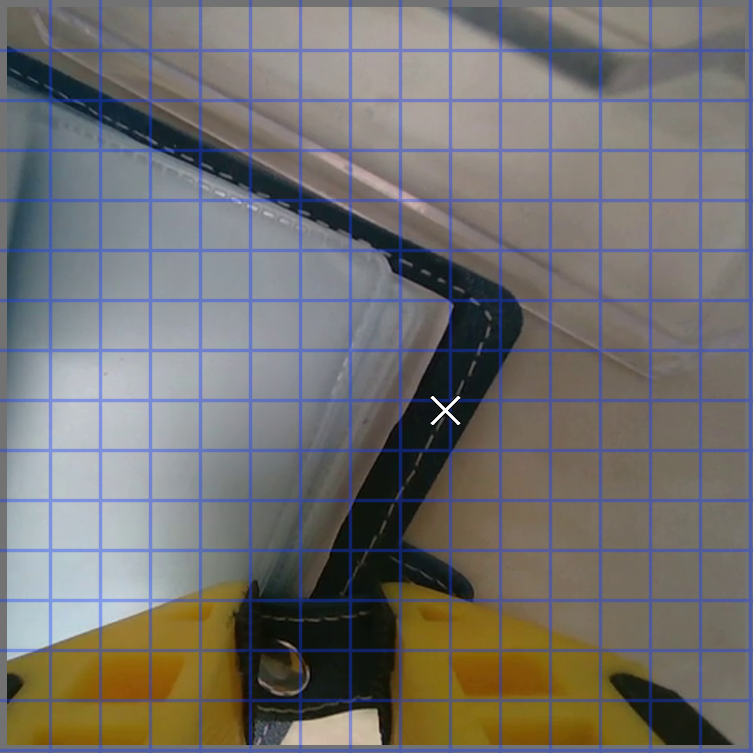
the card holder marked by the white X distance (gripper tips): 3.7 cm.
